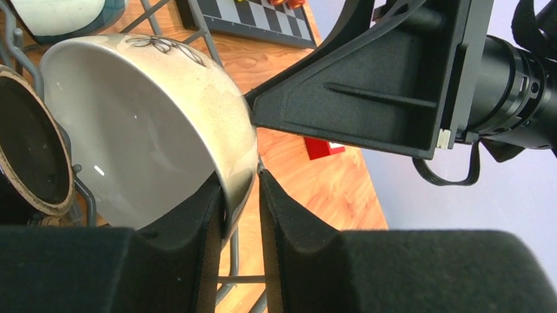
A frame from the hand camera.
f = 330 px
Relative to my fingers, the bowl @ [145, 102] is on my left.
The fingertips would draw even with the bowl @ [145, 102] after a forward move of 1.2 inches.
